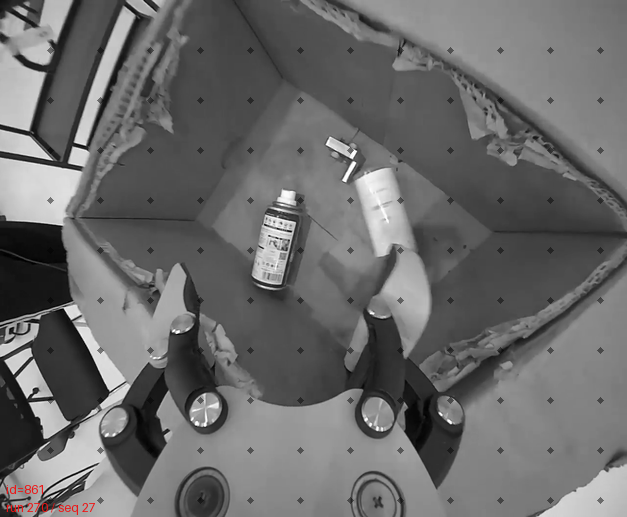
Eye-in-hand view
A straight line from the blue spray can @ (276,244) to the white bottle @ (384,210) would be 12.1 cm long.
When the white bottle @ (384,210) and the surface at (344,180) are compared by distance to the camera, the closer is the white bottle @ (384,210).
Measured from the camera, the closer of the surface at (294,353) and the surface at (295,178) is the surface at (294,353).
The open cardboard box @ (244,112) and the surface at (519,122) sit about 24.9 cm from each other.
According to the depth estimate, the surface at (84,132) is 114.2 cm from the camera.
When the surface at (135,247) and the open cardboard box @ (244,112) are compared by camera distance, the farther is the open cardboard box @ (244,112).
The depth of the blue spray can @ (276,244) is 26.6 cm.
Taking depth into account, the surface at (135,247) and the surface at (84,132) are 149.5 cm apart.
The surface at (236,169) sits 30.0 cm from the camera.
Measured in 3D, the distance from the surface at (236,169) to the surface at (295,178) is 7.9 cm.
